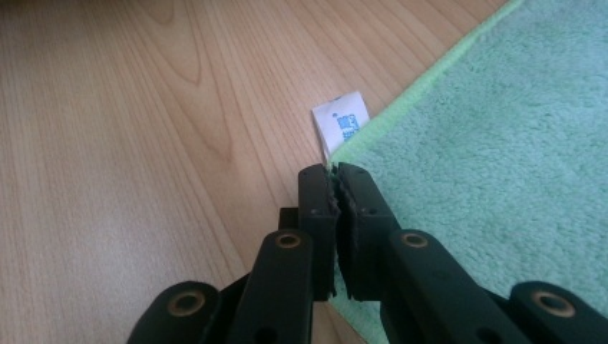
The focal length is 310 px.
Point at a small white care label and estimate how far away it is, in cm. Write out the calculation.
Pixel: (340, 116)
Endpoints: (318, 133), (367, 116)
Size in pixels = √((367 − 318)² + (133 − 116)²) = 52 px
Real size ≈ 2.0 cm
Depth = focal length × real size ÷ size in pixels = 310 × 2.0 ÷ 52 = 11.9 cm
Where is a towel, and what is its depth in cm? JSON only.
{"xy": [482, 152], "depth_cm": 9.9}
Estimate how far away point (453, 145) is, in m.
0.103
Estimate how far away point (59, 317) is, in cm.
10.3
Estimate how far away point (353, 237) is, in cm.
7.5
